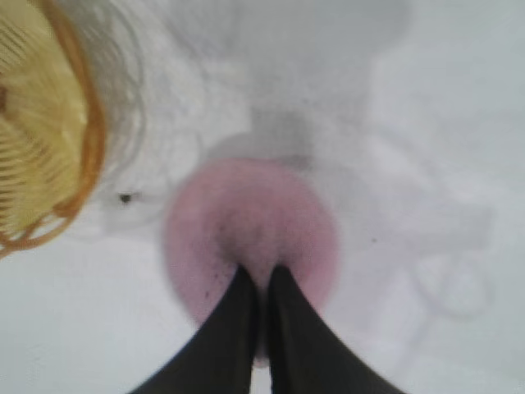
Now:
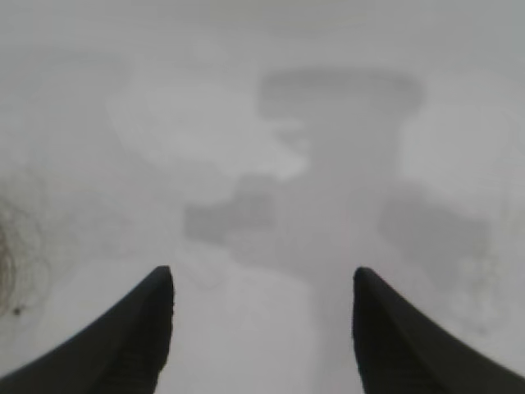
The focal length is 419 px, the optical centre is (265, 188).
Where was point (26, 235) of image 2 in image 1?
[179, 85]
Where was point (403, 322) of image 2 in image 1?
on the gripper
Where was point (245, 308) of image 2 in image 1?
[466, 280]
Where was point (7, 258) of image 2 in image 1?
[135, 110]
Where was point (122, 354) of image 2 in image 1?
on the gripper
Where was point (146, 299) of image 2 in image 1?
on the gripper
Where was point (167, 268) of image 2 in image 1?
on the gripper
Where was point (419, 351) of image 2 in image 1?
on the gripper
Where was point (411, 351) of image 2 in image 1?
on the gripper
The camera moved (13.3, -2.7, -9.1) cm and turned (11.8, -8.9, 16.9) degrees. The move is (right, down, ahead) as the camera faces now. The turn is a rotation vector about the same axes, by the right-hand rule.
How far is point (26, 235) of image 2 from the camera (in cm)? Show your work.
Same point in image 1: (179, 85)
Lens distortion: small
Without the rotation = (179, 85) rotated by (-11.8, 8.9, -16.9) degrees = (233, 192)
Shift in x = 233 − 26 = 207 px
Pixels from centre = 233 − 265 = -32 px
Depth = (focal length × move right − pixels from centre × move ahead) / shift = (419 × 13.3 − (-32) × (-9.1)) / 207 = (5572.7 − 291.2) / 207 = 5281.5 / 207 = 25.5 cm
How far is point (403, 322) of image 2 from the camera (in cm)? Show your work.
Same point in image 1: it moves with the camera, so can't triangulate
Depth ≈ 9.0 cm
